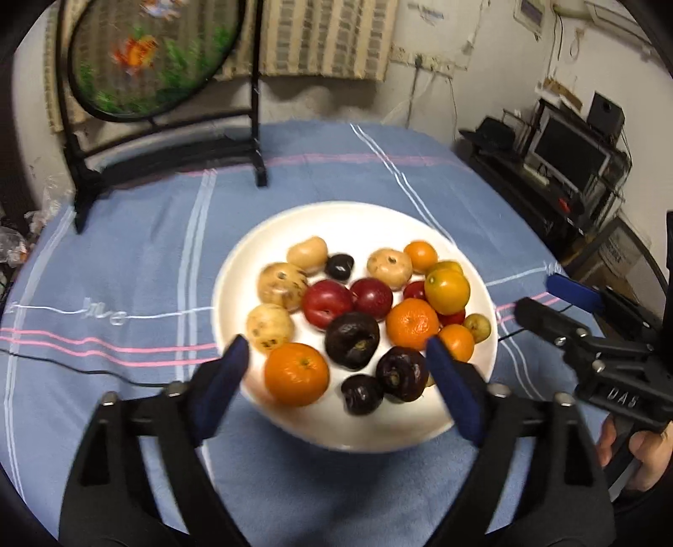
measured distance the blue striped cloth at (147, 253) to the plate at (337, 223)	23 cm
camera depth of the blue striped cloth at (147, 253)	25 cm
farther object (the plate at (337, 223) | pixel (455, 331))	the plate at (337, 223)
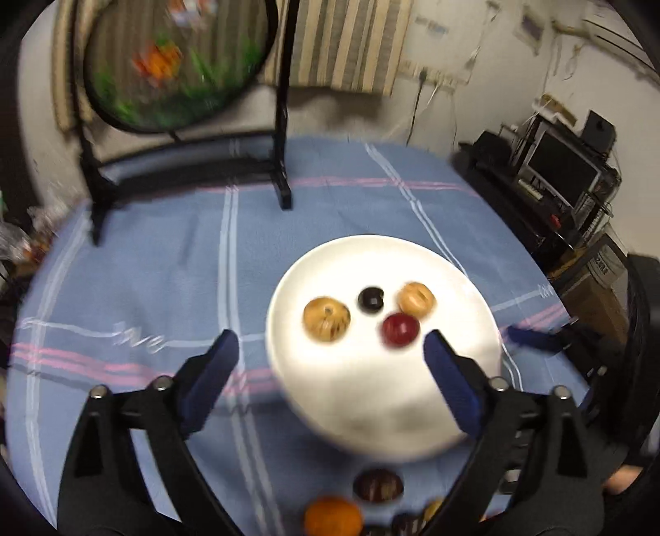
measured distance the white plate at (384, 408) to the yellow-brown fruit at (327, 318)	10 cm
camera depth of pixel (383, 177)	47 cm
farther object (the black stand at (281, 148) | the red fruit at (400, 329))	the black stand
